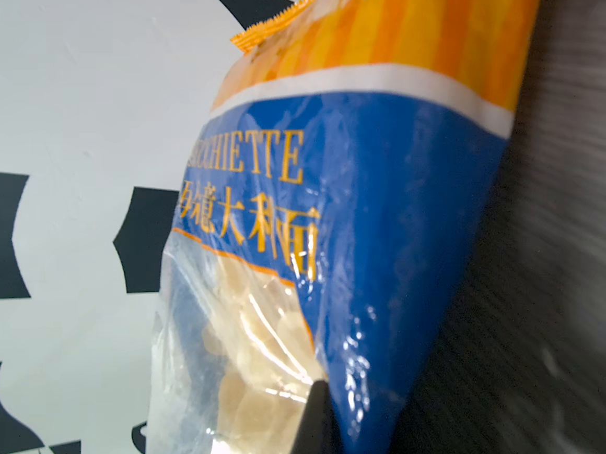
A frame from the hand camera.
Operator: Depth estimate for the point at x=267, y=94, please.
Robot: Roughly 10.0 centimeters
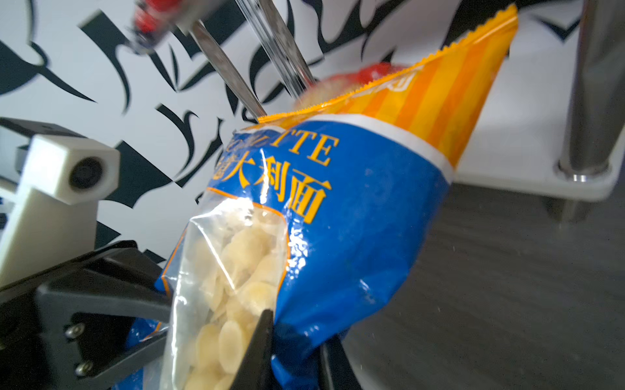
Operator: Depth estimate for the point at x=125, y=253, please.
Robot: Roughly 15.3 centimeters
